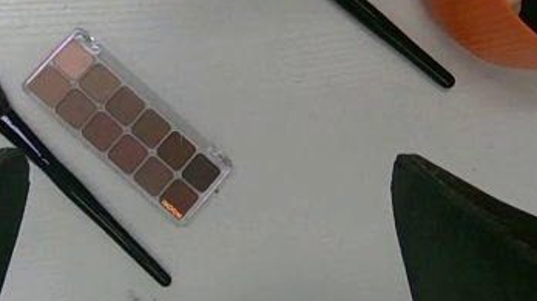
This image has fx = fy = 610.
**Is the eyeshadow palette at (127, 124)'s width under 100mm?**
yes

**How long is the eyeshadow palette at (127, 124), measured along its longest visible side, in millimeters?**
129

